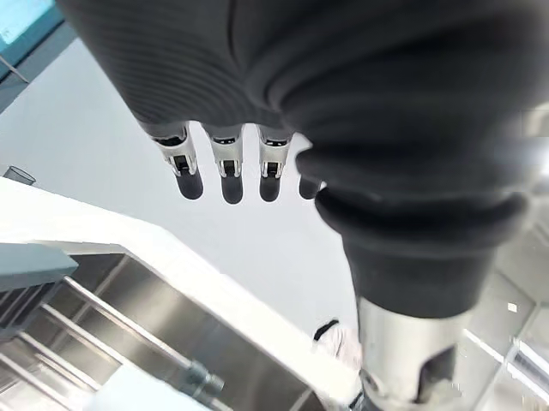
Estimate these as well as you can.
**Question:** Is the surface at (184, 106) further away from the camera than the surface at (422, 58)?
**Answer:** yes

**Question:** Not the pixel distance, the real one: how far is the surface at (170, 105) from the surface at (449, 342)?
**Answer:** approx. 114 millimeters

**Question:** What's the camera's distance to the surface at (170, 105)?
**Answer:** approx. 80 millimeters

